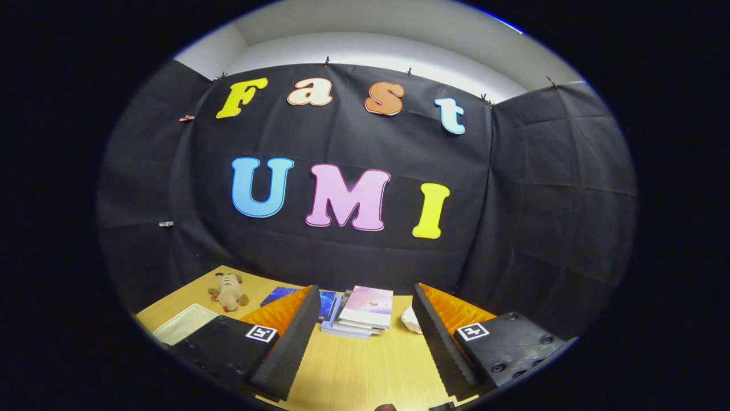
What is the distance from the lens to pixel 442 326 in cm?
7.8

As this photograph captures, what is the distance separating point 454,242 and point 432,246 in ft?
0.444

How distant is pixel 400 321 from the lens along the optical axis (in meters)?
0.579

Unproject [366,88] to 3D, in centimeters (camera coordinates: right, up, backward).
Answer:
(-1.7, 75.8, -78.6)

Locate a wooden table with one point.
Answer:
[365, 365]

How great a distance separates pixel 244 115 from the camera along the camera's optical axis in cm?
75.0

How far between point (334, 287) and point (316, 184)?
581 mm

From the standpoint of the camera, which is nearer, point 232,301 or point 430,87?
point 232,301

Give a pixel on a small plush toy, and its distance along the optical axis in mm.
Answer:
[228, 291], 489 mm

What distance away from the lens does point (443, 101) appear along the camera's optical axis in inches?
33.17

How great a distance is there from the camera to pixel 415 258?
88.6 cm

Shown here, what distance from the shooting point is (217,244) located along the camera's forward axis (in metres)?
0.789

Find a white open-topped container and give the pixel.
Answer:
(182, 322)

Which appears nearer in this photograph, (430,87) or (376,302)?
(376,302)

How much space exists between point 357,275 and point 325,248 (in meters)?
0.217

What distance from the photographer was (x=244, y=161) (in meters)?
0.767

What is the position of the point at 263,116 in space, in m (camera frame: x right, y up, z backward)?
(-0.578, 0.596, -0.759)

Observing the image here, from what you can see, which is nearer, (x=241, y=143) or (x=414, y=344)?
(x=414, y=344)

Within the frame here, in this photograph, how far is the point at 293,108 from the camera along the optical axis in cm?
76.8

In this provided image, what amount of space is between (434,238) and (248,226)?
3.093 feet
